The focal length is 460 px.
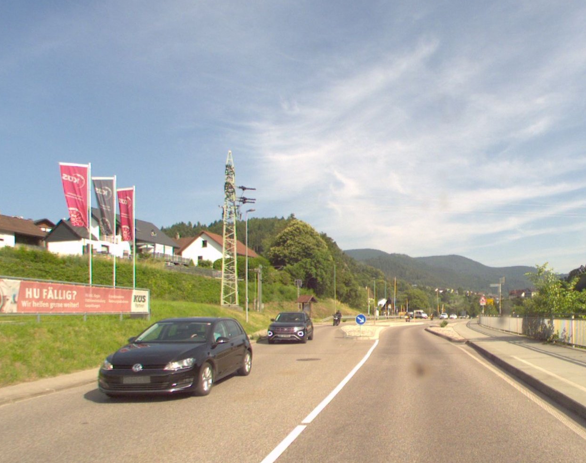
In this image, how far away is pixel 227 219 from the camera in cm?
4215

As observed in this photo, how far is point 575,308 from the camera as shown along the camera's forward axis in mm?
15845

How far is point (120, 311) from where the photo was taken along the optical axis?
18730mm

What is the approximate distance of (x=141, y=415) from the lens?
24.1 ft

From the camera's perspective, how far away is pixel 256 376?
10995mm

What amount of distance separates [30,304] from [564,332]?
664 inches

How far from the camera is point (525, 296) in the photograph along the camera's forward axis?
19914 mm

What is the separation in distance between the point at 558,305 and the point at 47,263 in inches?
1916

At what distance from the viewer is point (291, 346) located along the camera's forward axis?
19818 millimetres

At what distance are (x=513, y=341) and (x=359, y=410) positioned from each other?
14.3m

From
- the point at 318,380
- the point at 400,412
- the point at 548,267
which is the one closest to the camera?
the point at 400,412

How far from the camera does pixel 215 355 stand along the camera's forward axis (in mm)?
9140

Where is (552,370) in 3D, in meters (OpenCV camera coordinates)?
(5.59, 2.88, 8.62)

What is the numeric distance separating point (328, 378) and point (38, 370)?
6.57 meters

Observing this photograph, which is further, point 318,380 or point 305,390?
point 318,380

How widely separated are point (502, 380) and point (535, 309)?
10910mm

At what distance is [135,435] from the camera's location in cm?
607

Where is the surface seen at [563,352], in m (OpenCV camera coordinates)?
(8.07, 3.46, 11.97)

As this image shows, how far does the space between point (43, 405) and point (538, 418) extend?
26.4 ft

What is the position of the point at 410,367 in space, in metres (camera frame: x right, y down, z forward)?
(3.12, 3.54, 11.59)

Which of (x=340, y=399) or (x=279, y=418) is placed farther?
(x=340, y=399)

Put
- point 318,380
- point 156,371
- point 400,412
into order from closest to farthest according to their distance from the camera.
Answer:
point 400,412, point 156,371, point 318,380

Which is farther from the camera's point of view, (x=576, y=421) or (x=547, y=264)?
(x=547, y=264)
